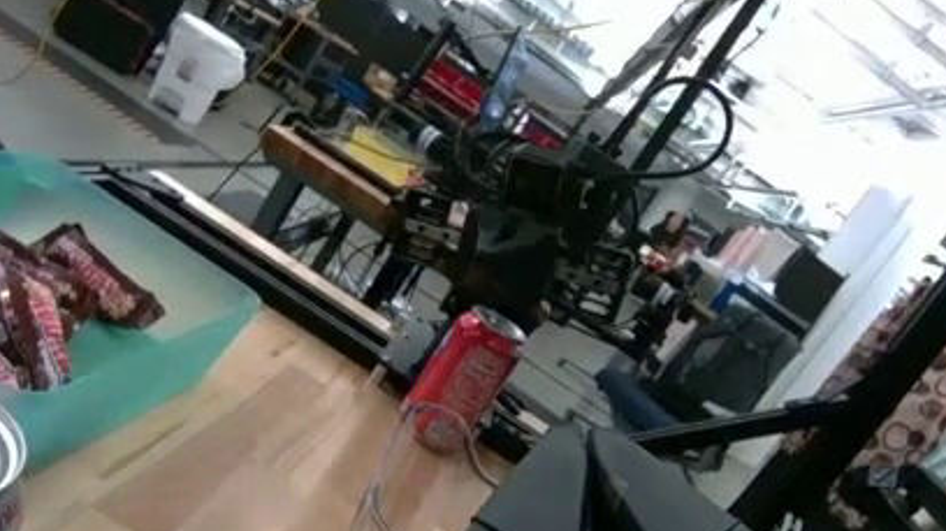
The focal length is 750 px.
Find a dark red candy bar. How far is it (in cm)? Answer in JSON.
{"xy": [128, 304], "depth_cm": 50.9}
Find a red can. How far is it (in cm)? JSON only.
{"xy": [474, 362], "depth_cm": 63.4}
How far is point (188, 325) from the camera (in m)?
0.54
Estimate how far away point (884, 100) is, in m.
4.74
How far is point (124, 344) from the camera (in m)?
0.50
